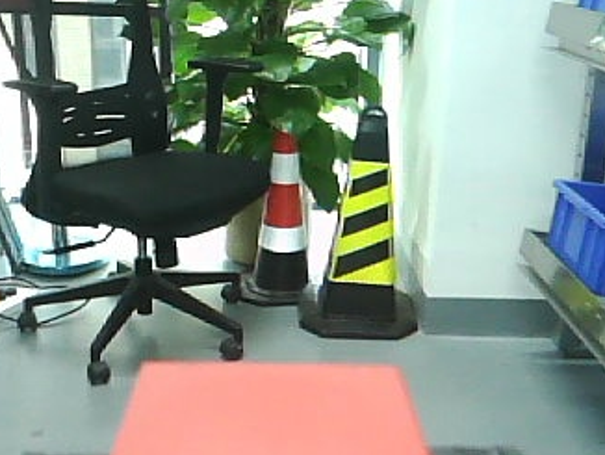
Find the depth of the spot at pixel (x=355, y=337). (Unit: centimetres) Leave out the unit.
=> 249.5
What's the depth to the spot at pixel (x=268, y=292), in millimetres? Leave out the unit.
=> 2722
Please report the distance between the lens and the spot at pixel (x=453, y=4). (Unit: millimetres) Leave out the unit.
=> 2281
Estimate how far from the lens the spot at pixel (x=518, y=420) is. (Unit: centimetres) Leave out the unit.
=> 210.5
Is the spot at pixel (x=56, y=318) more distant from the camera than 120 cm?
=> Yes.
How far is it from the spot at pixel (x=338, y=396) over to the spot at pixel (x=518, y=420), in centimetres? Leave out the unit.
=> 210.7
